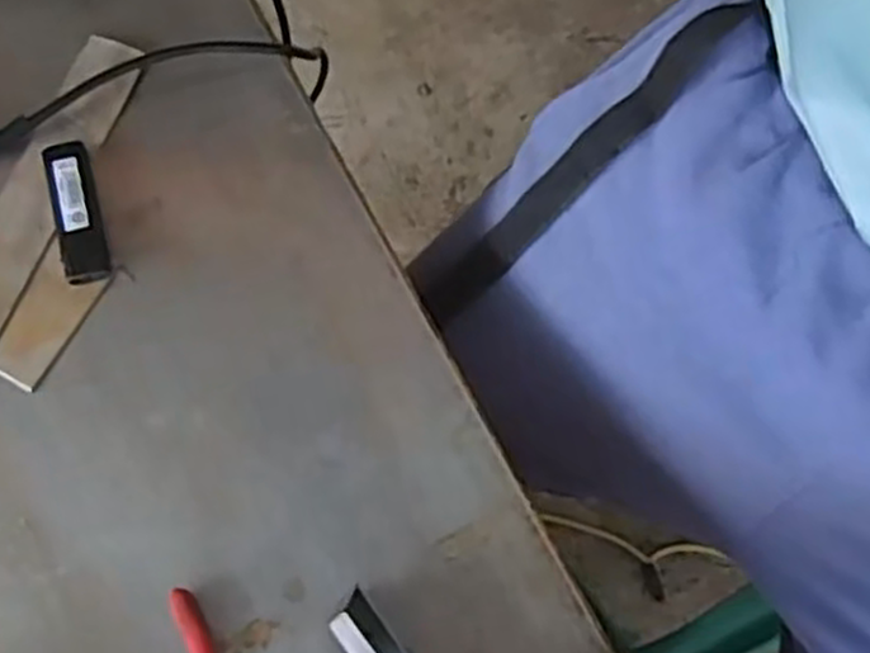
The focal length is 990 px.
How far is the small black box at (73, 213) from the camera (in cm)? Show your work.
Edge pixels: (62, 143), (91, 282)
Real size ≈ 7.4 cm
Apparent size = √((91 - 62)² + (282 - 143)²) = 142 px
Depth = focal length × real size / apparent size = 990 × 7.4 / 142 = 51.6 cm
